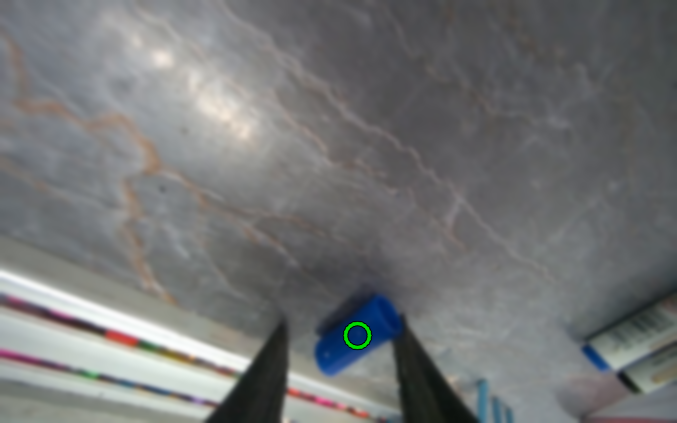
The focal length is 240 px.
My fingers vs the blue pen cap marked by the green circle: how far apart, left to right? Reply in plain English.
0.6 centimetres to the right or so.
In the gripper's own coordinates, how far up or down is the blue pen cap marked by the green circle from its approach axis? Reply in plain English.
Target offset 0.9 centimetres up.
